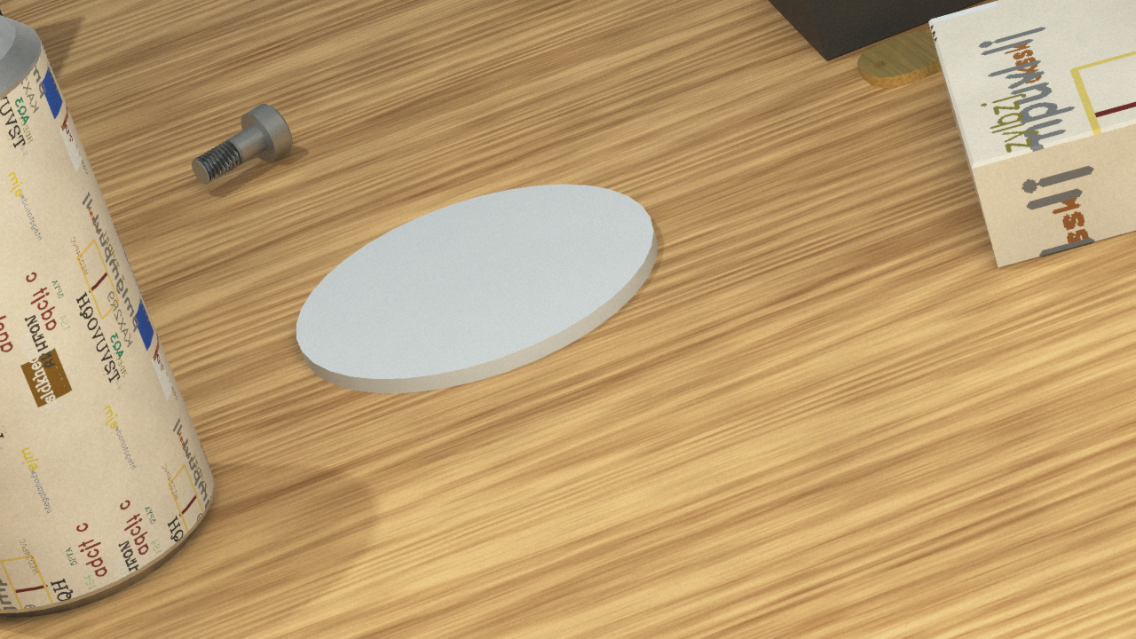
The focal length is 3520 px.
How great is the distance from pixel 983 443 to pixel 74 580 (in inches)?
7.96

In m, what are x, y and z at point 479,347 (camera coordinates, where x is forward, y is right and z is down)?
(0.828, -0.021, 0.007)

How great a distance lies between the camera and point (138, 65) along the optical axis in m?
1.064

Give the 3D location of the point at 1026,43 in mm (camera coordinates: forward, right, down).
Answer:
(829, 108, -65)

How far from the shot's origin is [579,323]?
0.825 m

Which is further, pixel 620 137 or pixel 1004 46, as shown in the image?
pixel 620 137

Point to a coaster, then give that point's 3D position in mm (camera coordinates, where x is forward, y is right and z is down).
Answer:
[477, 288], at (855, -22, -7)

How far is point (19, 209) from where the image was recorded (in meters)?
0.743

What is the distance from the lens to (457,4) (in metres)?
1.031

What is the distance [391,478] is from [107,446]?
6.6cm

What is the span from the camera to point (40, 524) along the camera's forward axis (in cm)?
76.9

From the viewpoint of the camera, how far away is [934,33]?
0.850 m

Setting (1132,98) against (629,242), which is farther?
(629,242)

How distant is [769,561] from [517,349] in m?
0.125

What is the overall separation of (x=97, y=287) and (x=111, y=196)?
22.3cm

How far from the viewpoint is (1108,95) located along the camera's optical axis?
31.23 inches

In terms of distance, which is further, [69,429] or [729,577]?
[69,429]

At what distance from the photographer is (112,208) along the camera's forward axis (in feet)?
3.197
